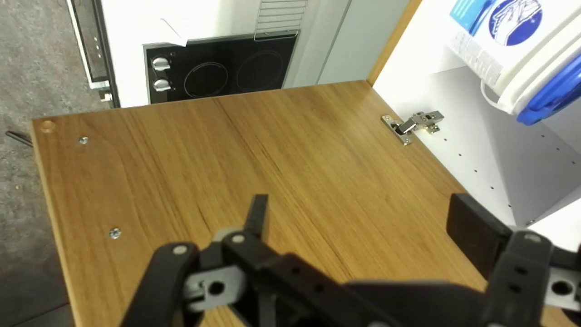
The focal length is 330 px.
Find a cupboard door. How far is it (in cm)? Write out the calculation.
Position in the image: (272, 155)
Edge pixels: (52, 222), (457, 181)
Size in the image = √((457 − 52)² + (222 − 181)²) = 407 px
Real size ≈ 47.3 cm
Distance from the camera = focal length × real size / size in the image = 330 × 47.3 / 407 = 38.4 cm
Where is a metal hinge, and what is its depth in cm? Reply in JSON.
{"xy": [401, 127], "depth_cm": 50.6}
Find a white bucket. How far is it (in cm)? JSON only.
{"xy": [508, 50], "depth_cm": 41.4}
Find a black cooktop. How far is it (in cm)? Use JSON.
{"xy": [218, 68], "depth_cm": 111.0}
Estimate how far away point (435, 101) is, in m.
0.601
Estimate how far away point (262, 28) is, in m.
1.081
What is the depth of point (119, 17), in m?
0.809
